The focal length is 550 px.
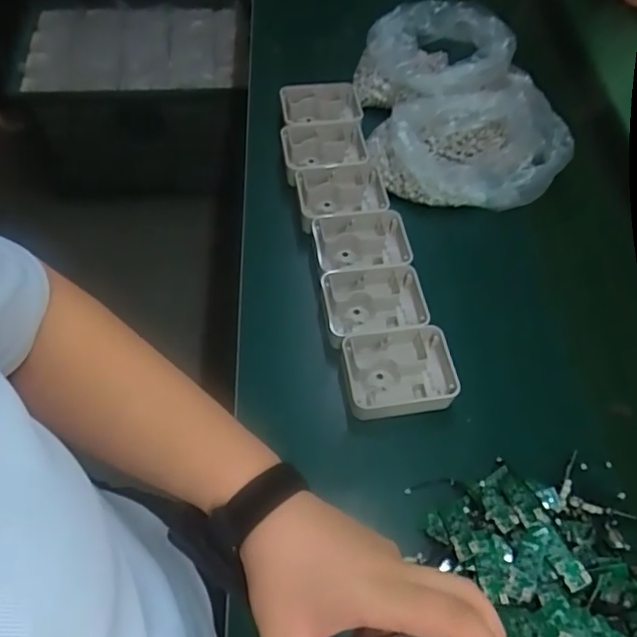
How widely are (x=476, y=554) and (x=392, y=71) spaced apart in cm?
71.1

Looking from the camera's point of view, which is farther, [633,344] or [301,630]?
[633,344]

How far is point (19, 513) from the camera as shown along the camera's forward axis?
0.654 feet

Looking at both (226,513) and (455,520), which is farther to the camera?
(455,520)

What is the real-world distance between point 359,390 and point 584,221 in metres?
0.392

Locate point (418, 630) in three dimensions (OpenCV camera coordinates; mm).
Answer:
(52, 162, 286)

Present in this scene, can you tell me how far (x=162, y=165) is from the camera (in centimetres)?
157.1

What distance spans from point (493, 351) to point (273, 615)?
54.3 centimetres

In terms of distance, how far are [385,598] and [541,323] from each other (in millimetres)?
545

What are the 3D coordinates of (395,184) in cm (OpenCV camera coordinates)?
(11.3, -19.8, 81.0)

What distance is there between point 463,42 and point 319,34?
310mm

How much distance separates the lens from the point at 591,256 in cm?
73.2

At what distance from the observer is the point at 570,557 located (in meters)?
0.527

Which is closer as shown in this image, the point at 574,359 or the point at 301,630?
the point at 301,630

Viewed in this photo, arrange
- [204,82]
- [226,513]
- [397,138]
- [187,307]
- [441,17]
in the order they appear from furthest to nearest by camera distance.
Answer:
[187,307] > [204,82] > [441,17] > [397,138] > [226,513]

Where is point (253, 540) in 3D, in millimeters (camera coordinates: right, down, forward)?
(-37, 125, 310)

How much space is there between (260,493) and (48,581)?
143mm

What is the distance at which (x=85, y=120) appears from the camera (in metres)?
1.429

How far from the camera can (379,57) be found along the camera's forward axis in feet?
3.045

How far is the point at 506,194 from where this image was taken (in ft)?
2.602

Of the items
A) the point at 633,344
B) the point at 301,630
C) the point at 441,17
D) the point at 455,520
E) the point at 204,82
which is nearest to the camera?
the point at 301,630

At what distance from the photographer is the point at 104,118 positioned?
140.1cm

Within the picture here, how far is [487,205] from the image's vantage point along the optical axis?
78.8 cm
